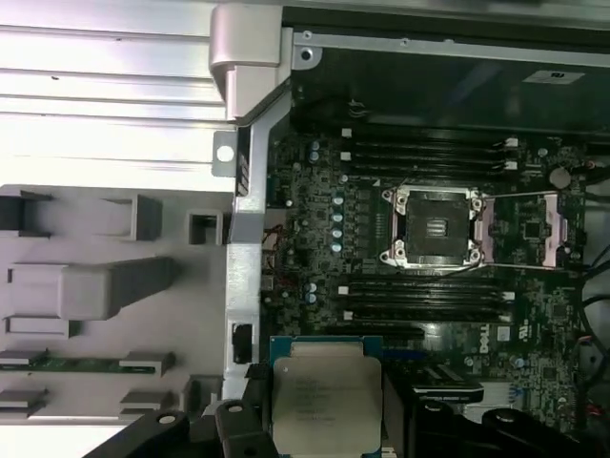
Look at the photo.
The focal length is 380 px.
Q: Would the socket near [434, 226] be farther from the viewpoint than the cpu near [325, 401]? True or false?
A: true
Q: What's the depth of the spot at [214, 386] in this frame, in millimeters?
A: 341 mm
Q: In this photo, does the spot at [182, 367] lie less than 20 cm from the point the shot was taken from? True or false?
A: false
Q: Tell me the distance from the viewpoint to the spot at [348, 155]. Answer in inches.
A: 12.7 in
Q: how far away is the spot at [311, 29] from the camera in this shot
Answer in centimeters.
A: 18.9 cm
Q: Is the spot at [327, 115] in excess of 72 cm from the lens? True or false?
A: false
